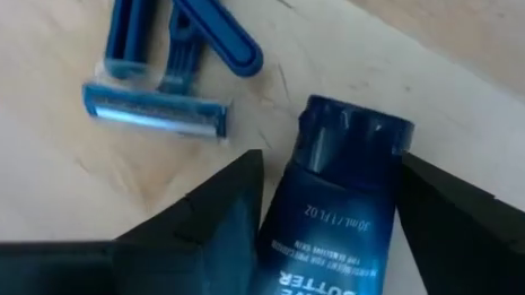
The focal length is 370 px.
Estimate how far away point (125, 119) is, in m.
0.10
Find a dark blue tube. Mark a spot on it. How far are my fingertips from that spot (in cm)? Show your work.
Where the fingertips would meet: pixel (329, 167), depth ~ 11.0 cm
Dark blue tube: pixel (323, 241), depth ~ 8.3 cm
Ahead = object depth - fingertip depth = 8.3 - 11.0 = -2.7 cm
Right of the fingertips ~ -0.4 cm
Down from the fingertips ~ 1.2 cm
Total distance = sqrt(ahead**2 + right**2 + down**2) = sqrt((-2.7)**2 + (-0.4)**2 + 1.2**2) = 3.0 cm
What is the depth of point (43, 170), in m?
0.11
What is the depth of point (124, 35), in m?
0.11
